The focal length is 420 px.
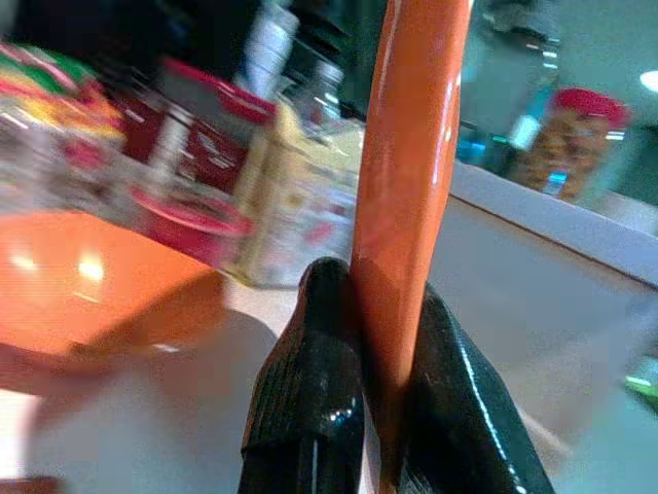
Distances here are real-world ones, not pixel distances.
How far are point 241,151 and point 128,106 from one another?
0.449ft

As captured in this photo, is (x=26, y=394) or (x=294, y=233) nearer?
(x=26, y=394)

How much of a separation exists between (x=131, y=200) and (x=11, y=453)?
24.6cm

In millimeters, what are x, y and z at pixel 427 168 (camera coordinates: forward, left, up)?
(61, -14, 11)

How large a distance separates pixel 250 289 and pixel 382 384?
1.533 ft

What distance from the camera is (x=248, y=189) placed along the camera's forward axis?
0.513 metres

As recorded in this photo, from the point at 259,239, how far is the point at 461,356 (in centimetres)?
45.9

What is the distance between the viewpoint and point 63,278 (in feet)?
1.068

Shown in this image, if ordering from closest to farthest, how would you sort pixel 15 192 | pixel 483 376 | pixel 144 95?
pixel 483 376 → pixel 15 192 → pixel 144 95

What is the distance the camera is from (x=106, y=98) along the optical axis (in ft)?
1.534

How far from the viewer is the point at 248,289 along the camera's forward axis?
0.516m

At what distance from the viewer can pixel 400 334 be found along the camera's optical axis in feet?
0.205

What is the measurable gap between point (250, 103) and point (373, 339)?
523 millimetres

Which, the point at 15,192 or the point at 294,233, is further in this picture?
the point at 294,233

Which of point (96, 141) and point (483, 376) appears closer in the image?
point (483, 376)

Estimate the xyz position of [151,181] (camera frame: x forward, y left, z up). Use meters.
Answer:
(0.481, 0.213, 0.074)

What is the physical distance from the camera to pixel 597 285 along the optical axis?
407 mm

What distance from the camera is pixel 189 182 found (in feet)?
1.660

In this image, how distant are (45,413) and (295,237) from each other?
33.5 centimetres

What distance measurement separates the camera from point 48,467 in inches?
8.42

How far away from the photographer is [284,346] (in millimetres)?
69

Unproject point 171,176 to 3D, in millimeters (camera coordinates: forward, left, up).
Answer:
(491, 194, 82)

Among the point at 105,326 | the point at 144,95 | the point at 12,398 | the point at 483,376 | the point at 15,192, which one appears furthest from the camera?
the point at 144,95
